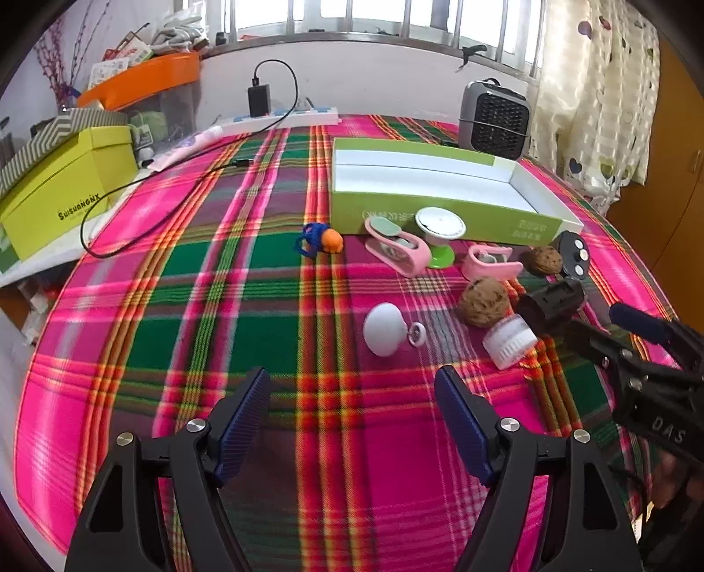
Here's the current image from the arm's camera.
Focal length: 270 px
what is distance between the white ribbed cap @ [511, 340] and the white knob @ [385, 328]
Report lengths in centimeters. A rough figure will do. 6
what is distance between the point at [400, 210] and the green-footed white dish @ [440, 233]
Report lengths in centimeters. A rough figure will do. 4
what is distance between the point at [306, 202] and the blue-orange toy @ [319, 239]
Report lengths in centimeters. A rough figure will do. 8
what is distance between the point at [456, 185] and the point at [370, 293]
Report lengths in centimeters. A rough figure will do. 20
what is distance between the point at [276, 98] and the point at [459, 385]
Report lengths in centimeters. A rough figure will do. 71
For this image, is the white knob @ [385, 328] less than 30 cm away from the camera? yes
